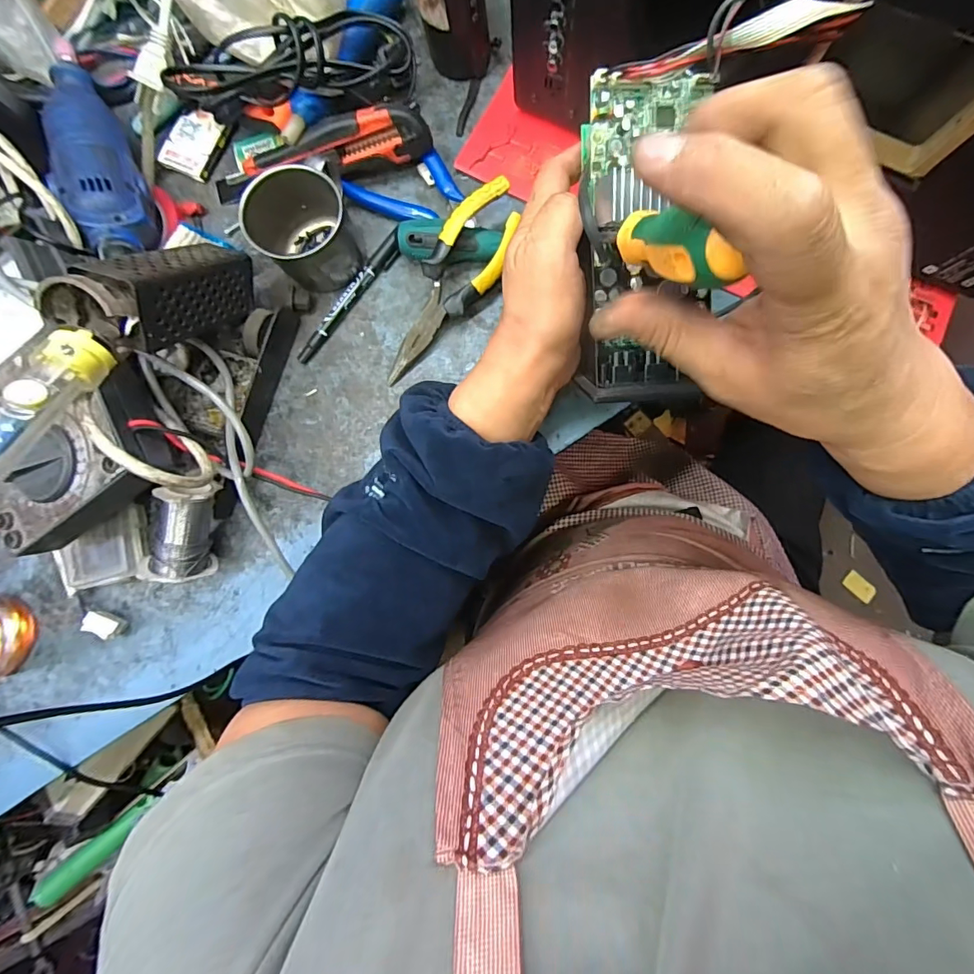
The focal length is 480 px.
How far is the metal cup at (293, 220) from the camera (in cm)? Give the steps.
Opposite edges: (303, 164), (303, 288)
Real span across the line of sight ≈ 9.2 cm
Span in the image = 288 − 164 = 124 px
Distance from the camera = focal length × real span ÷ span in the image = 480 × 9.2 ÷ 124 = 35.6 cm
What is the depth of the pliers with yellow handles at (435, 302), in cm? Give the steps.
Opposite edges: (505, 177), (390, 386)
Real span across the line of sight ≈ 17.7 cm
Span in the image = √((505 − 390)² + (386 − 177)²) = 239 px
Distance from the camera = focal length × real span ÷ span in the image = 480 × 17.7 ÷ 239 = 35.5 cm
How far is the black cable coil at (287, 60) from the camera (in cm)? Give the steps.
Opposite edges: (162, 73), (415, 64)
Real span across the line of sight ≈ 17.7 cm
Span in the image = √((415 − 162)² + (73 − 64)²) = 253 px
Distance from the camera = focal length × real span ÷ span in the image = 480 × 17.7 ÷ 253 = 33.6 cm
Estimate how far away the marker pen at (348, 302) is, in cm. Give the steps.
Opposite edges: (397, 240), (297, 360)
Real span across the line of sight ≈ 12.3 cm
Span in the image = √((397 − 297)² + (360 − 240)²) = 156 px
Distance from the camera = focal length × real span ÷ span in the image = 480 × 12.3 ÷ 156 = 37.8 cm
